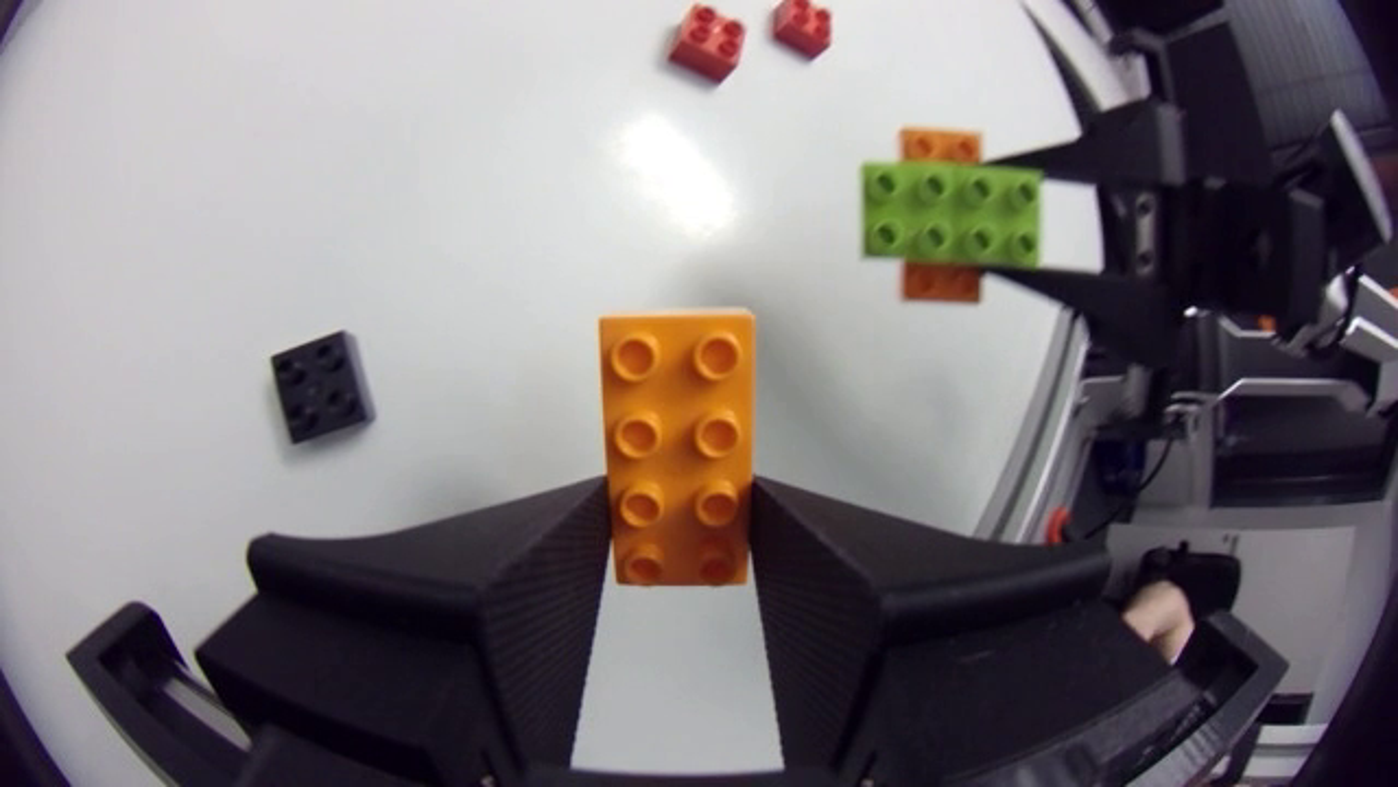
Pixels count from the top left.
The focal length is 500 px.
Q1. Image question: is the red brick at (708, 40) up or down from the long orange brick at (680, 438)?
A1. up

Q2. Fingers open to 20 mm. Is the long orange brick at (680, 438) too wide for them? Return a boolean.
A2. true

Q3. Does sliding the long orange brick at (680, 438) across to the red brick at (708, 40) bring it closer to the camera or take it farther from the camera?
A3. farther

